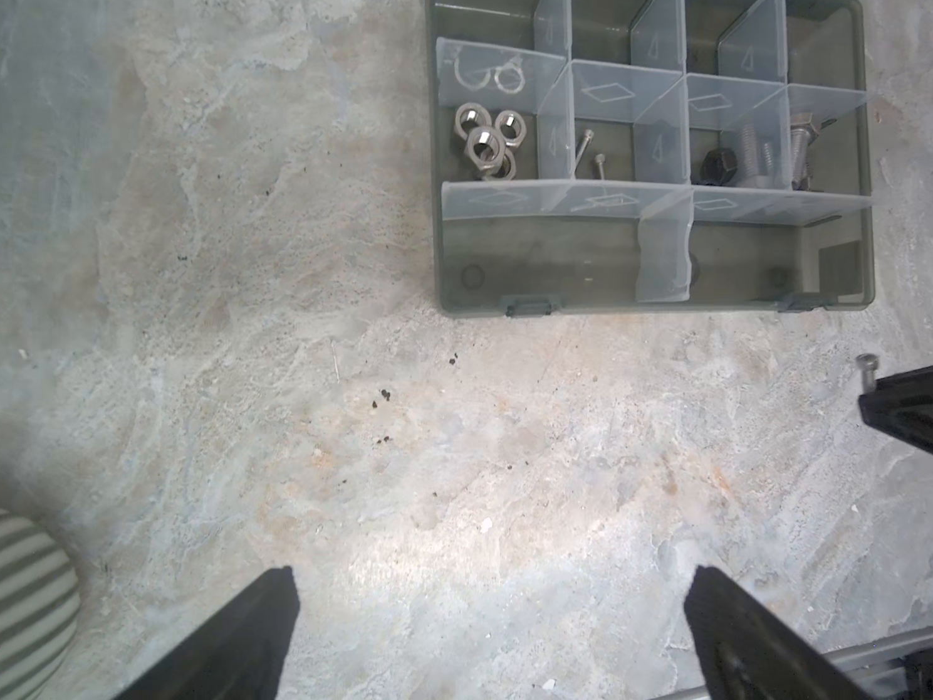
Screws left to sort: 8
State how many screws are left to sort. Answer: 8 screws
In the tool frame, what's the up-or-down component of the offset to the black nut near (x=719, y=162) from the tool axis, in m? Answer: up: 0.062 meters
Which direction and how far sideways to align the fingertips with the silver nuts near (x=484, y=142), in m? Answer: left: 0.003 meters
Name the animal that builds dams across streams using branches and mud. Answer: The beaver builds dams from branches and mud.
Can you tell me the distance from the gripper's fingers to the thick bolts near (x=801, y=148), in m? Answer: 0.353 meters
How far away along the pointing direction is the silver nuts near (x=484, y=142) from the gripper fingertips, in m? Answer: 0.225 meters
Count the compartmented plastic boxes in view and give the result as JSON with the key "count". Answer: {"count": 1}
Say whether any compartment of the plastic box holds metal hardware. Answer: Yes, some do.
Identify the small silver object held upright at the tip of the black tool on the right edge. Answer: It is a small metal screw.
